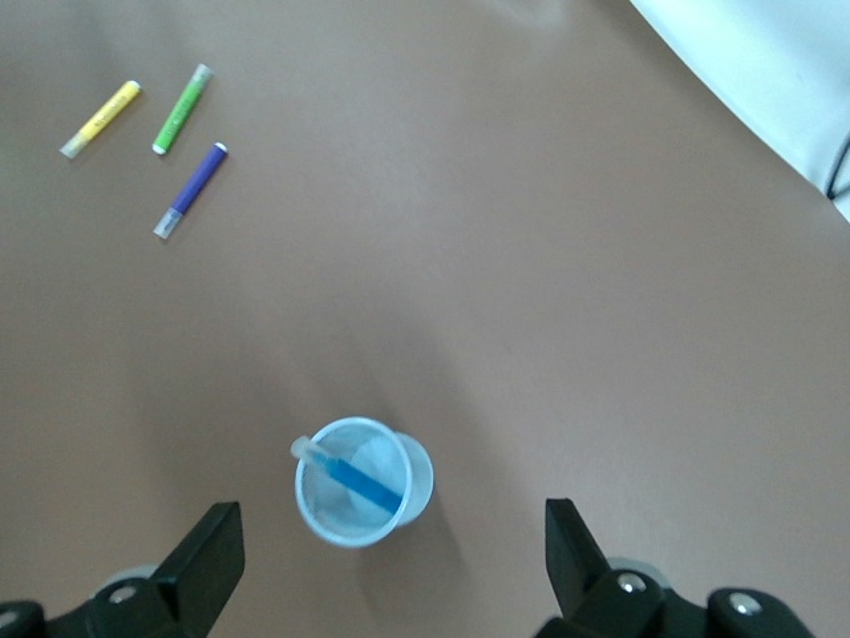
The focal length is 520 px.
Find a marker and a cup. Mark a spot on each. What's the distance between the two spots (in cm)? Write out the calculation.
Marker: at (130, 89), depth ≈ 67.4 cm
Cup: at (343, 519), depth ≈ 41.7 cm
Difference in the image plane ≈ 56.9 cm
Depth difference = 67.4 − 41.7 = 25.7 cm
Total distance = √(difference in the image plane² + depth difference²) = √(56.9² + 25.7²) = 62.4 cm
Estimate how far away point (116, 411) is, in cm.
53.8
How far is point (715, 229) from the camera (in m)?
0.48
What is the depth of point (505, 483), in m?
0.44
